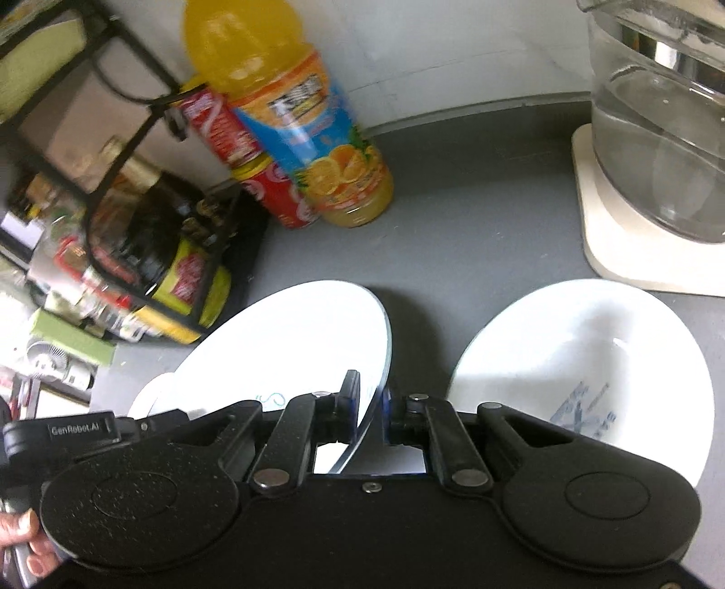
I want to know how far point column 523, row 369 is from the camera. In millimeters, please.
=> 193 millimeters.
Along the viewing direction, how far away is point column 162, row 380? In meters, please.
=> 0.304 meters.
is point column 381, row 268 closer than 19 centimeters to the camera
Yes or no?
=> No.
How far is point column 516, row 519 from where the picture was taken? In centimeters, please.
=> 4.2 centimeters.
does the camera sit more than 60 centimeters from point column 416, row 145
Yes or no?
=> No.
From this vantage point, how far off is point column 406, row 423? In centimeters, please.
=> 9.5 centimeters.
